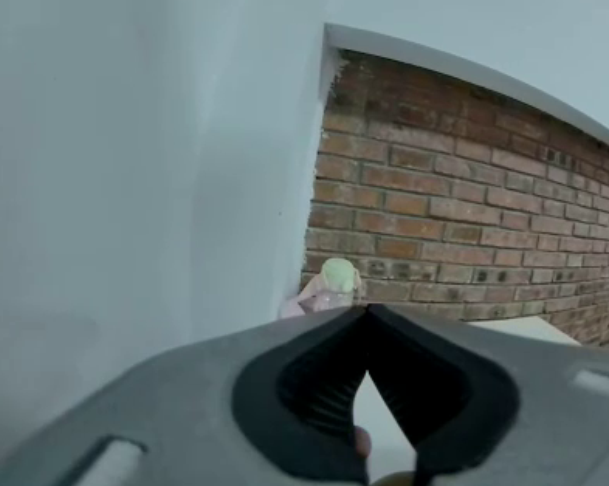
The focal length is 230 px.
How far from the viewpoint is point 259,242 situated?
15.00 inches

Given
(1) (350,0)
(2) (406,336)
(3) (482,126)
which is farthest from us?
(3) (482,126)

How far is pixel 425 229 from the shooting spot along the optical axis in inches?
21.33

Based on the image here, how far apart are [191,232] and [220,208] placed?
6.5 cm

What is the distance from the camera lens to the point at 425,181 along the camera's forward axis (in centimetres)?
51.3

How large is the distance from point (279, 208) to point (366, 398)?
1.146 ft

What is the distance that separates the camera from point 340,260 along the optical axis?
0.496m

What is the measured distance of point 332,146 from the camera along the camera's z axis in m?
0.520

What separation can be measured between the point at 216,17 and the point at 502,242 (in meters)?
0.844

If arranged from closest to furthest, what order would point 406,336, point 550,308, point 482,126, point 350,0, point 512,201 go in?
point 406,336
point 350,0
point 482,126
point 512,201
point 550,308

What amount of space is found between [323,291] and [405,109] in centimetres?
47.5

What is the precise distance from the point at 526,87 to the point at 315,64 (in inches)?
19.56

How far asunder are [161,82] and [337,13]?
33.9 cm

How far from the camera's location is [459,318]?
592 mm

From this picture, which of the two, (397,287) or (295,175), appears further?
(397,287)

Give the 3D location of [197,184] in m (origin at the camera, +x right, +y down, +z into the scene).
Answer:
(-0.172, -0.085, 0.364)

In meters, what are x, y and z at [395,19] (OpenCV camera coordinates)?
(0.152, -0.427, 0.295)

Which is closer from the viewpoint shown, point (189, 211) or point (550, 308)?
point (189, 211)

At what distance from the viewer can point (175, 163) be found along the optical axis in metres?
0.313

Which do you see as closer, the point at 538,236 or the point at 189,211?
the point at 189,211

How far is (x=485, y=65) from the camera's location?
0.965ft

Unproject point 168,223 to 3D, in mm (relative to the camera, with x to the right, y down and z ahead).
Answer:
(-195, -21, 330)

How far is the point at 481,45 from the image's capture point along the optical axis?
0.281 metres
